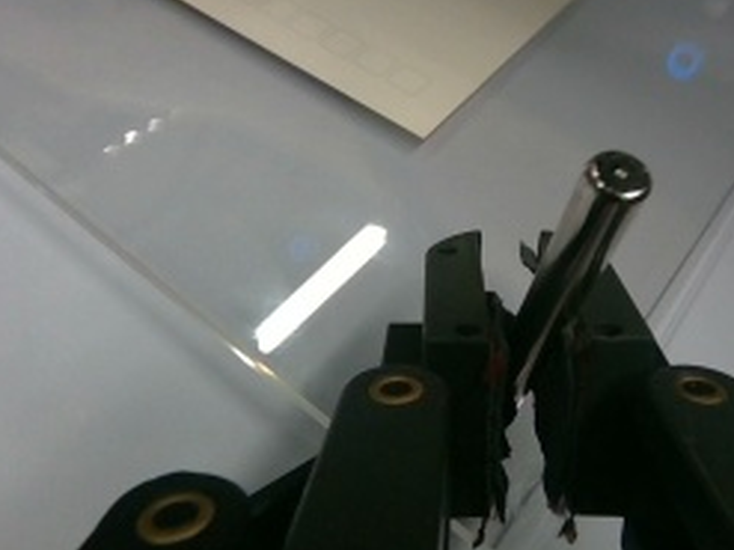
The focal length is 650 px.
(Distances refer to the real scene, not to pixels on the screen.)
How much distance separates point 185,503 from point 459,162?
0.113 meters

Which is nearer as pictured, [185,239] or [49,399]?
[49,399]

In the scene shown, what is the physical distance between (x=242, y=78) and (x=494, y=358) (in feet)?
0.379

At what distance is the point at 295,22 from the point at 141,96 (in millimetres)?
48

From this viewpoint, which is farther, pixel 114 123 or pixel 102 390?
pixel 114 123

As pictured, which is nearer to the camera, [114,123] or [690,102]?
[114,123]

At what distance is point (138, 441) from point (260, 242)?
0.046 metres

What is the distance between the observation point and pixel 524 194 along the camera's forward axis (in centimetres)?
15.1

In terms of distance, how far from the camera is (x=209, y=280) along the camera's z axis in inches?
5.24

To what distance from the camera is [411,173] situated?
0.502 ft

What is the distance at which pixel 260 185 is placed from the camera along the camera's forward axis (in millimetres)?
148

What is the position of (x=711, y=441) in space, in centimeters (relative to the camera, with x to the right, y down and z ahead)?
(3.4, 1.6, 6.0)

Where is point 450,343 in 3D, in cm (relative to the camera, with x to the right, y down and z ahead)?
(1.0, 0.8, 7.9)

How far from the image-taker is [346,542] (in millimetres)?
53

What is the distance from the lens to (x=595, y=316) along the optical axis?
8.2 cm

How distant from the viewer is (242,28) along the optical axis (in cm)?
17.8

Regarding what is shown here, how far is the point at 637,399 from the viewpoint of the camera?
71 mm

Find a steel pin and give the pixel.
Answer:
[580, 257]
